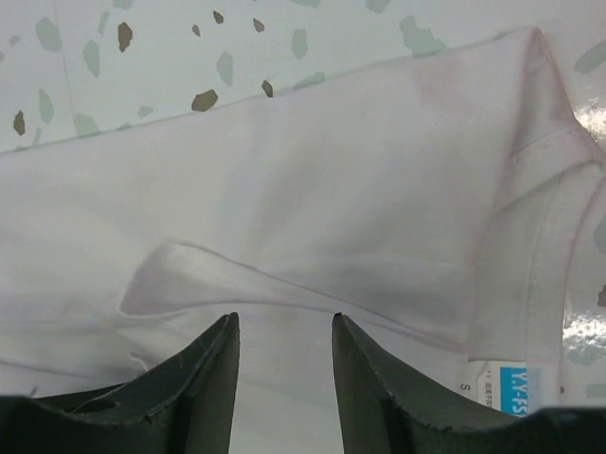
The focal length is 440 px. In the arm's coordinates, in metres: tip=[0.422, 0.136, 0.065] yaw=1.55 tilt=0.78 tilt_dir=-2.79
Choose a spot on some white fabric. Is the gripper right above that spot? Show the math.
White fabric: at (408, 197)
Going straight down, the gripper lands at: (324, 295)
Gap right in the image ≈ 0.035 m
Gap up in the image ≈ 0.044 m
Image right, in the arm's axes = (cos(yaw), sin(yaw)) = (cos(1.55), sin(1.55)) = (0.021, 1.000)
Image up, in the arm's axes = (-sin(yaw), cos(yaw)) = (-1.000, 0.021)
Move = gap right × image right + gap up × image up = 0.035 × (0.021, 1.000) + 0.044 × (-1.000, 0.021) = (-0.043, 0.036) m
Target = tip + move = (0.422, 0.136) + (-0.043, 0.036) = (0.379, 0.172) m
Distance to move = √((-0.043)² + 0.036²) = 0.056 m
Lined up (within 0.02 m)? 0.056 ≥ 0.02, so no
